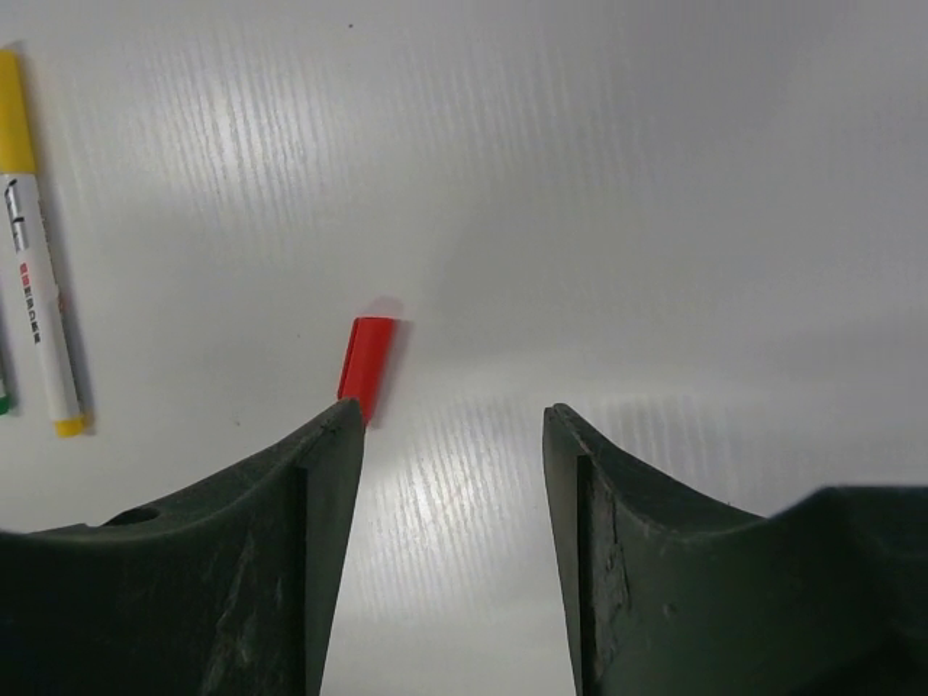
Question: If y counts upward from the bottom of the image, does min(y of the yellow cap at x=18, y=158, y of the red cap at x=371, y=332) equal the y of the yellow cap at x=18, y=158?
A) no
B) yes
Answer: A)

Question: Asked which side of the red cap at x=371, y=332 the yellow cap at x=18, y=158 is on, which answer would be a lie, left or right?
A) left
B) right
Answer: B)

Question: If someone slid the yellow cap at x=18, y=158 farther out on the gripper's same side, would it move left or right as seen by the camera?
A) right
B) left
Answer: B)

Question: A scanner reads this picture one horizontal line at a time, beginning with the top line. Which of the yellow cap at x=18, y=158 or the red cap at x=371, y=332 does it reach first?
A) the yellow cap
B) the red cap
Answer: A)

